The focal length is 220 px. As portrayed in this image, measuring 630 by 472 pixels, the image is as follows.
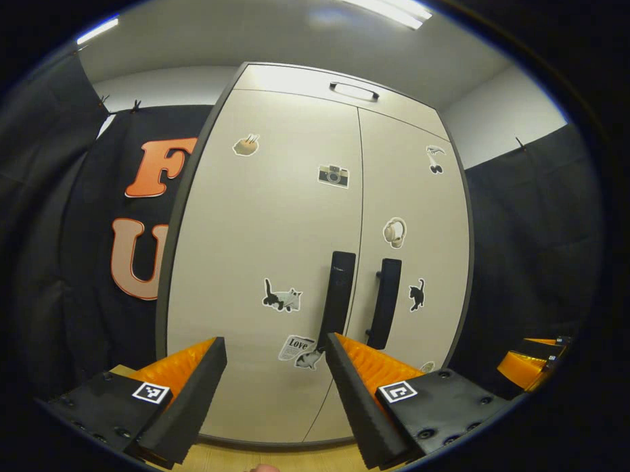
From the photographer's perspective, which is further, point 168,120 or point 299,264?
point 168,120

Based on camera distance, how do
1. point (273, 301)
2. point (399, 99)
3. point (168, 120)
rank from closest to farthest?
point (273, 301) < point (399, 99) < point (168, 120)

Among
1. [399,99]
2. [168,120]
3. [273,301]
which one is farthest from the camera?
[168,120]

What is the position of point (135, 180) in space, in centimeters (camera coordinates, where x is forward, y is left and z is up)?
(62.6, 70.8, 26.6)

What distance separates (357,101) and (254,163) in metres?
0.30

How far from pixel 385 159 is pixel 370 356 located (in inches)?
13.77

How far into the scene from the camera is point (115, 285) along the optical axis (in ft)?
1.80

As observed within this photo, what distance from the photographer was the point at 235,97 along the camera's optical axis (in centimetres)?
32.2

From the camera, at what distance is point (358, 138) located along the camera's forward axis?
35.2 centimetres

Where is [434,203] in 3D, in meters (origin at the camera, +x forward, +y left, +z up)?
(0.362, -0.228, 0.068)

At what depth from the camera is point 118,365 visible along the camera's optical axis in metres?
0.48

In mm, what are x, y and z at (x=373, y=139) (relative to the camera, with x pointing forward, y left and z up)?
(359, -117, 202)

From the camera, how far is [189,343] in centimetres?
22.7

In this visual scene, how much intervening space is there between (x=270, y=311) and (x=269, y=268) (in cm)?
6.5

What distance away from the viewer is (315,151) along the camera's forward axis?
0.32 metres

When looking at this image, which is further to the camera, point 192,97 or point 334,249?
point 192,97

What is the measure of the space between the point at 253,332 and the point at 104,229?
0.81 metres

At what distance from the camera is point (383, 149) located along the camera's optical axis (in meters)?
0.36

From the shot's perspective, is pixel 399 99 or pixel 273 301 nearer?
pixel 273 301

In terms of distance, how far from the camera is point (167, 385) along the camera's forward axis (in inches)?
2.38

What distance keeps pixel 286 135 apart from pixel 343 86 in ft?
0.82

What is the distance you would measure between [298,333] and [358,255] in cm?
14.7

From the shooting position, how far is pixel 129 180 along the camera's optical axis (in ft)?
2.02
